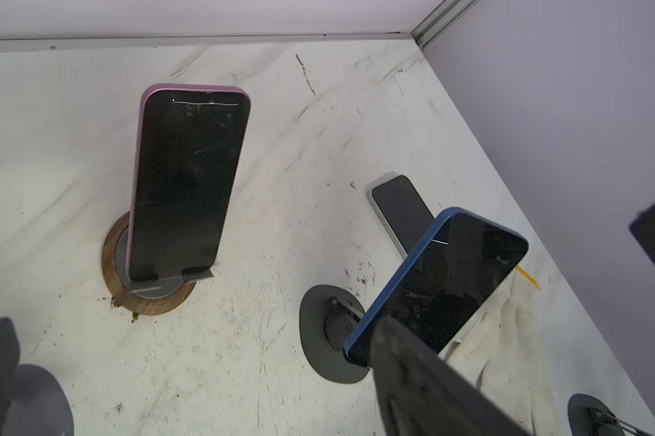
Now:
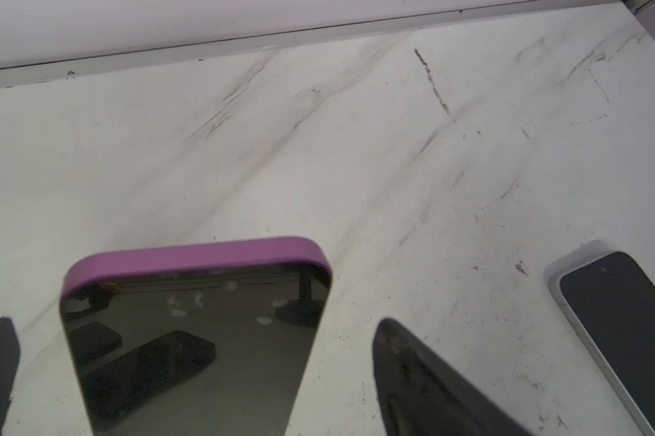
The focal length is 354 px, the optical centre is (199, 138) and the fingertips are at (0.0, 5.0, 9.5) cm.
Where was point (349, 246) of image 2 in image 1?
[255, 171]
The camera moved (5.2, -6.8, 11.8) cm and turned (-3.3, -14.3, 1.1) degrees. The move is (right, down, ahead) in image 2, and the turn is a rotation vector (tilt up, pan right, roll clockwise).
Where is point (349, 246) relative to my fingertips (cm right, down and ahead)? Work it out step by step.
Match in image 1: (255, 171)
Lens distortion: small
Corrected for the turn = (255, 171) rotated by (3.3, 14.3, -1.1) degrees = (351, 150)
Parallax in y = 150 - 246 = -96 px
Pixels from centre = 150 - 138 = 12 px
Depth = (focal length * move down - pixels from centre * move ahead) / parallax = (354 * (-6.8) - 12 * 11.8) / (-96) = (-2407.2 - 141.6) / (-96) = -2548.8 / (-96) = 26.6 cm
Right of the camera ≈ 11.3 cm
Down from the camera ≈ 7.6 cm
Offset = (right, down, depth) - fingertips = (11.3, 7.6, 26.6) - (0.0, 5.0, 9.5) = (11.3, 2.6, 17.1) cm
If I closed now, would that point be between the fingertips? no
